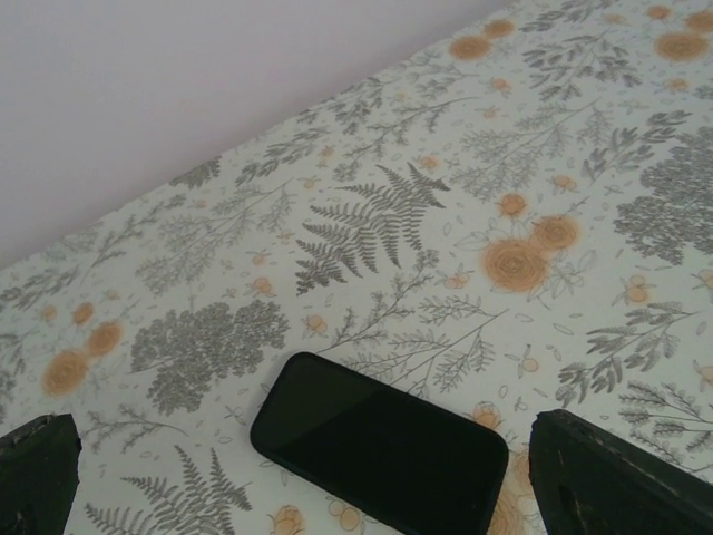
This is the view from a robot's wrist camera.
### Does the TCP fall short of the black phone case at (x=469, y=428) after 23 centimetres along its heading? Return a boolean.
False

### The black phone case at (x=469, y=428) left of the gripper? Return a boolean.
False

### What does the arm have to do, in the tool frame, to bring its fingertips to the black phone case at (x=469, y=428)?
10.4 centimetres right, then 14.1 centimetres down, then 15.3 centimetres forward

